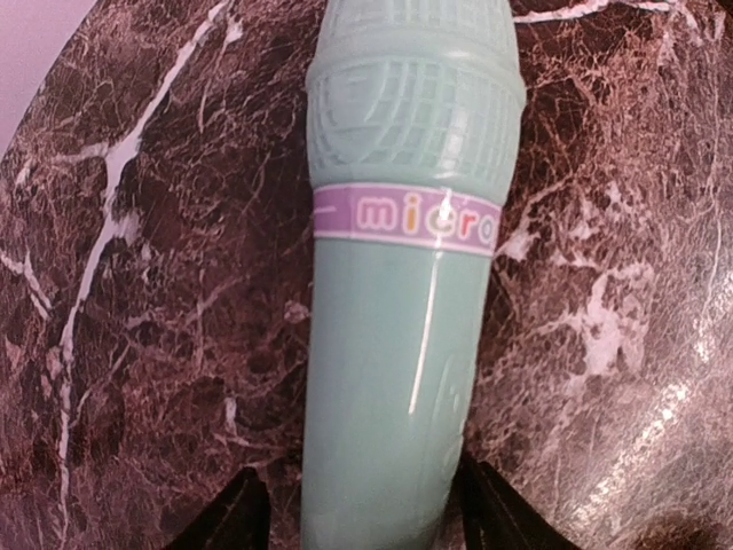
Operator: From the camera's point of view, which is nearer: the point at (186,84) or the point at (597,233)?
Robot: point at (597,233)
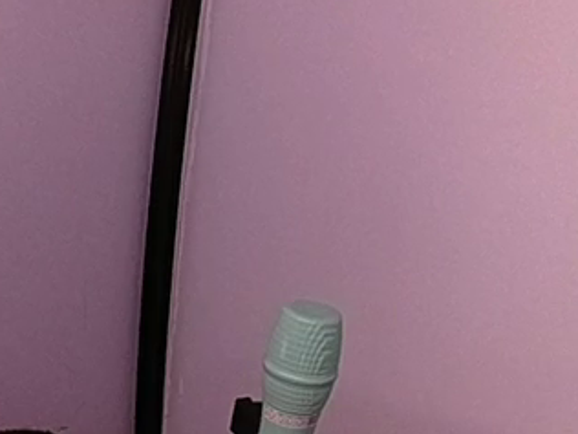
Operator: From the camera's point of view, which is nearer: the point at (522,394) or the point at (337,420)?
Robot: point at (522,394)
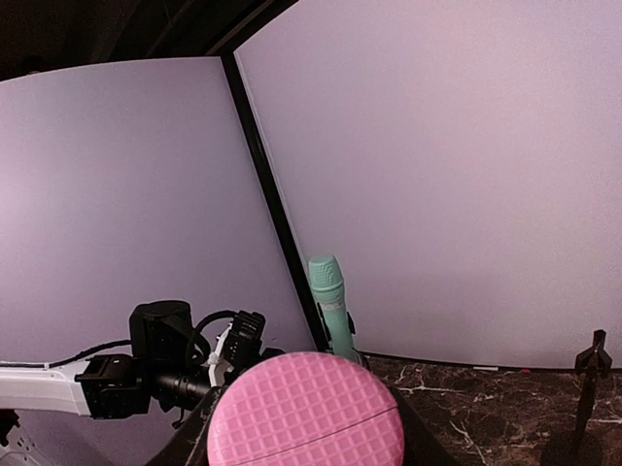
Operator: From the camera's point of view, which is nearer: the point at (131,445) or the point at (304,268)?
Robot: point at (131,445)
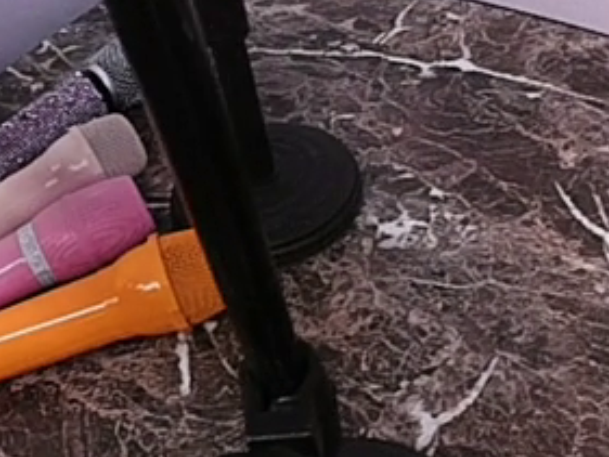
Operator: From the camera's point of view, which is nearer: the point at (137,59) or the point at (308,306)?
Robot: point at (137,59)
